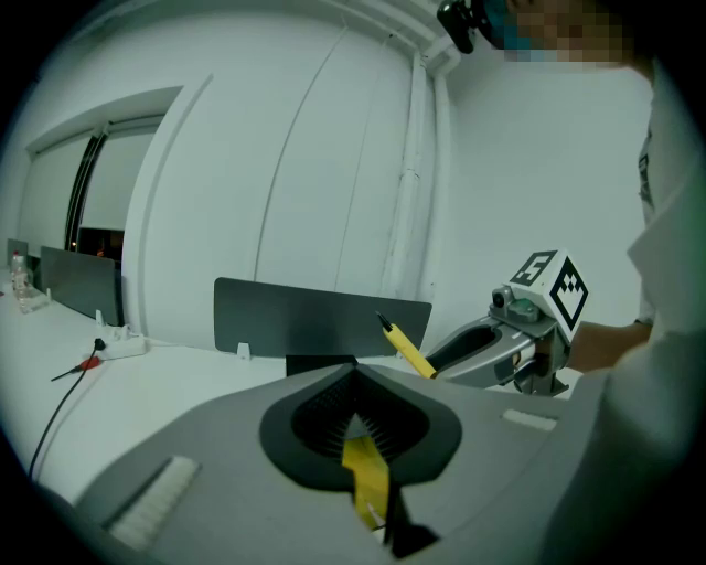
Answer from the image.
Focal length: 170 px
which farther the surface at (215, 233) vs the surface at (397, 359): The surface at (397, 359).
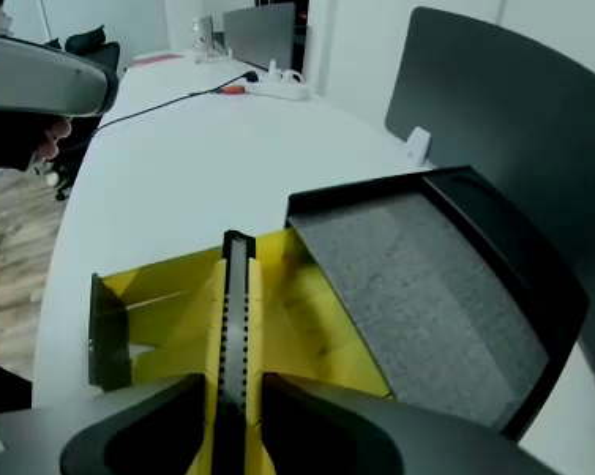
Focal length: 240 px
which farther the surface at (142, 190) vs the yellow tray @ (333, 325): The surface at (142, 190).
